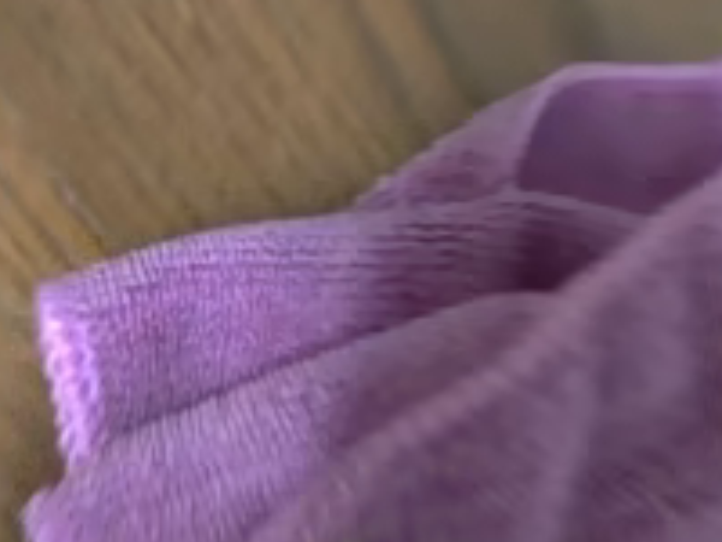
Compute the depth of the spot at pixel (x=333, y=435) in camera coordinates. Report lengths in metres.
0.125 meters
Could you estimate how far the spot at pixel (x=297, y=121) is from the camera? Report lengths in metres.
0.182 meters
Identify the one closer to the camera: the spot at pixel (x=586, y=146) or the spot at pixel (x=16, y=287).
the spot at pixel (x=16, y=287)
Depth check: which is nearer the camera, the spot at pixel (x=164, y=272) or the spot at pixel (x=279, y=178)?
the spot at pixel (x=164, y=272)
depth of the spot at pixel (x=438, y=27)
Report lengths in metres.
0.195 meters
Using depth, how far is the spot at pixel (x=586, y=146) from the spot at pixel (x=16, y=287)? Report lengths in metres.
0.090 meters
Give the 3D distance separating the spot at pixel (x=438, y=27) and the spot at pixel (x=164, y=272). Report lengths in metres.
0.076 meters
